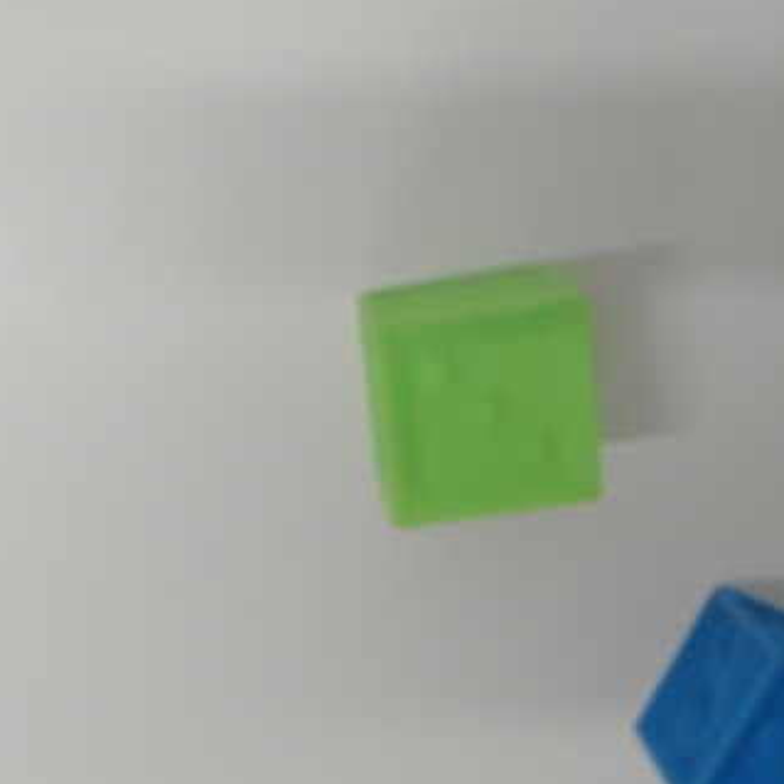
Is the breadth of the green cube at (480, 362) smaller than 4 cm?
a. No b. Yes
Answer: a. No
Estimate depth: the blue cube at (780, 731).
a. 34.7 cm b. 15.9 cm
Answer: a. 34.7 cm
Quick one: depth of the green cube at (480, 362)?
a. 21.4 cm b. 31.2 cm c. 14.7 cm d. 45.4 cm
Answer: b. 31.2 cm
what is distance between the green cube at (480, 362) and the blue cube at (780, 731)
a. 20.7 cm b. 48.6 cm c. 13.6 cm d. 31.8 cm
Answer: c. 13.6 cm
